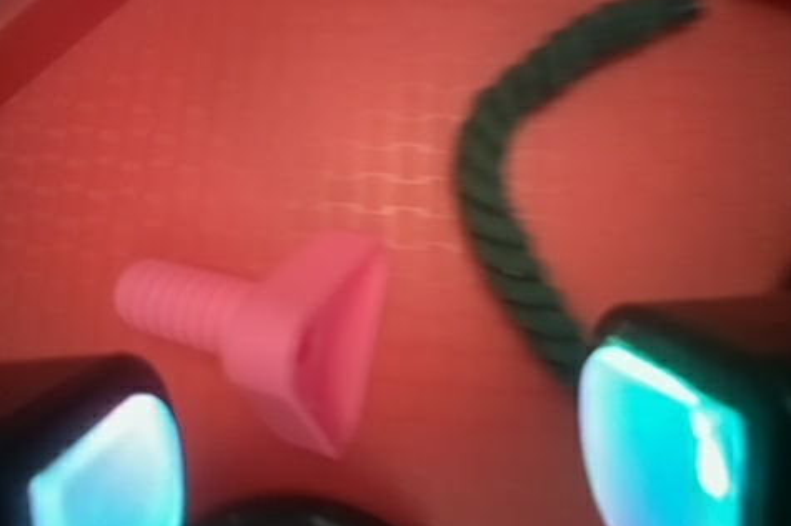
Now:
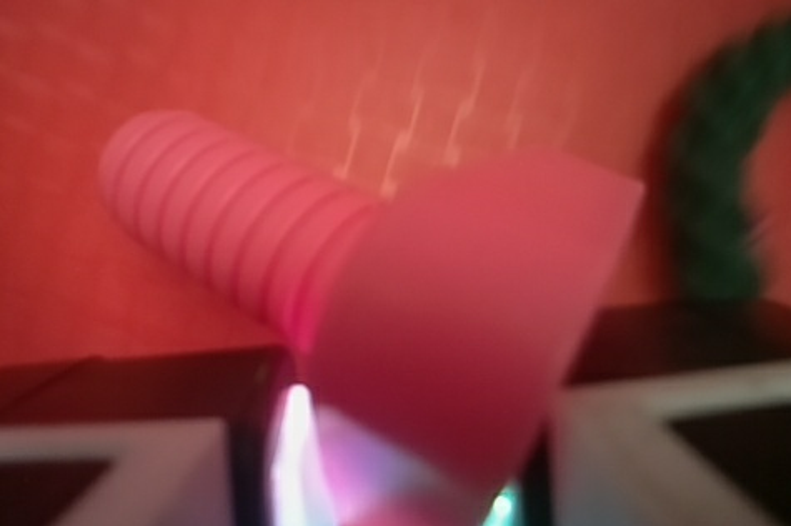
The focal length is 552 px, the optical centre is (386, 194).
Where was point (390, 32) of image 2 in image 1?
[293, 125]
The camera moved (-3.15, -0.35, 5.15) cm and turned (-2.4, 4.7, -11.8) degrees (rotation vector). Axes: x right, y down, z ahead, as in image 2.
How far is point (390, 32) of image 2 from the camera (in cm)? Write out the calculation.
Same point in image 1: (293, 125)
Lens distortion: small
Corrected for the turn = (293, 125) rotated by (2.4, -4.7, 11.8) degrees = (264, 77)
Parallax in x = 264 - 390 = -126 px
Pixels from centre = 264 - 386 = -122 px
Depth = (focal length * move right - pixels from centre * move ahead) / parallax = (552 * (-3.15) - (-122) * 5.15) / (-126) = (-1738.8 - (-628.3)) / (-126) = -1110.5 / (-126) = 8.8 cm
